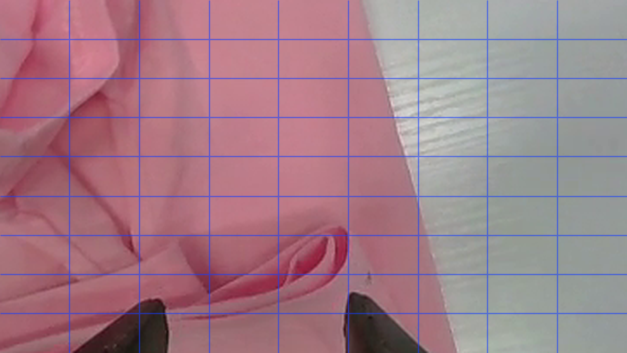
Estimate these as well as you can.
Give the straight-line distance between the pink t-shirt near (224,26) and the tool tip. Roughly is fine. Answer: Something like 13 centimeters.
